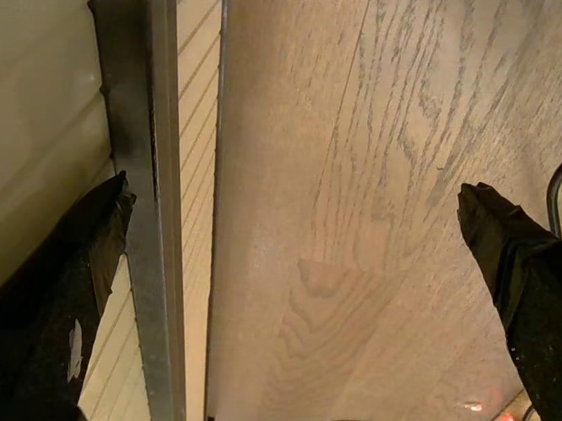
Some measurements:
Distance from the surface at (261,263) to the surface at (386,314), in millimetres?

Roughly 182 mm.

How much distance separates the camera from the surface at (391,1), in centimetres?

Roughly 34.0 cm.

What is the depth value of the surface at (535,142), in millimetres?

Roughly 406 mm.

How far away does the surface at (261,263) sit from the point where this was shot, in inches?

Roughly 22.0 in.

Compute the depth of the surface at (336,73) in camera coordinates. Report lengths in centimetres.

Roughly 38.3 cm.

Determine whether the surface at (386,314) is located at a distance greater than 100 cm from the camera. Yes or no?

No.

